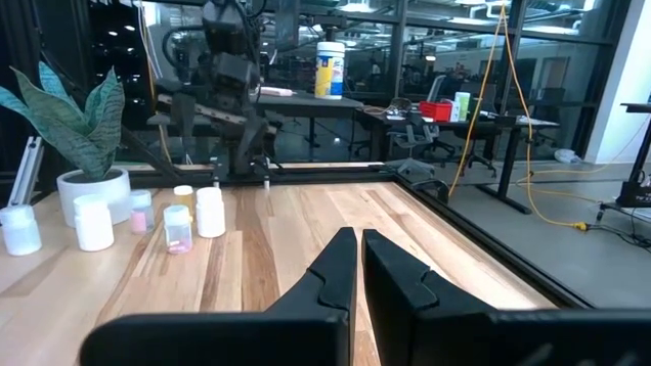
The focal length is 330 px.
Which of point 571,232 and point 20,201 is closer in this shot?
point 20,201

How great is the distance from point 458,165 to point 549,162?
53.64 inches

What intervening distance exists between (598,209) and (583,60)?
2169 mm

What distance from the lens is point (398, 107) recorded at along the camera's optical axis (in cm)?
282.1

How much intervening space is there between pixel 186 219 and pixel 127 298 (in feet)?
0.405

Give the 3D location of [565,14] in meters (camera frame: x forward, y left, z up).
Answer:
(3.869, -2.879, 2.020)

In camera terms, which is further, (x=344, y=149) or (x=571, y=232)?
(x=344, y=149)

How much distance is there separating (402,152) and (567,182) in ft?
6.312

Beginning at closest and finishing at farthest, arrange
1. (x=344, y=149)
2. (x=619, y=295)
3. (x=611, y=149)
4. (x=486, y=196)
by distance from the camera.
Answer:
(x=619, y=295), (x=486, y=196), (x=344, y=149), (x=611, y=149)

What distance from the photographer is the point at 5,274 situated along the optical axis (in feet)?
1.308

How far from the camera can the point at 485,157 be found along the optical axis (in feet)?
12.449

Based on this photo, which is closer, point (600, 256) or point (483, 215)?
point (600, 256)

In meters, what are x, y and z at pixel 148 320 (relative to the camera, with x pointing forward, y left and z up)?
(0.035, 0.019, -0.014)

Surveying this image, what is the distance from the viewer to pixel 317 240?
0.512 meters

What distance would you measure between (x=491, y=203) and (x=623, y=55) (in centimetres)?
286.1

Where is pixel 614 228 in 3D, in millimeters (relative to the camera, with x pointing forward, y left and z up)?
(2591, -2331, -368)

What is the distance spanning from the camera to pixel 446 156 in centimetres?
401.8

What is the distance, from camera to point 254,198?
26.37 inches

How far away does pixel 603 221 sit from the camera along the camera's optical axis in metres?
2.744

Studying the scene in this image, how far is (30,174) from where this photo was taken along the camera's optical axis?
1.933 feet

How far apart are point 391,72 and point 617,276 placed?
8.722 ft

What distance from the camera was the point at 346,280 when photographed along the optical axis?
0.069m

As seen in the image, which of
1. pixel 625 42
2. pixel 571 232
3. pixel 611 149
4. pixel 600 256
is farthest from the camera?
pixel 611 149
